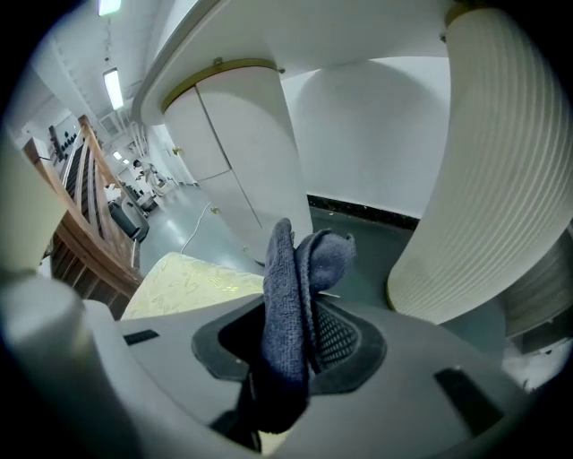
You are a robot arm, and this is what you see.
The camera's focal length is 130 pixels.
camera-nearest of the seat near (192, 282) and the cloth near (291, 300) - the cloth
spatial distance the cloth near (291, 300) to the seat near (192, 282) - 14.8 centimetres
the spot at pixel (257, 239) behind the spot at pixel (360, 311) (depth) - 45.4 centimetres
farther of the spot at pixel (354, 166) and the spot at pixel (200, 158) - the spot at pixel (354, 166)
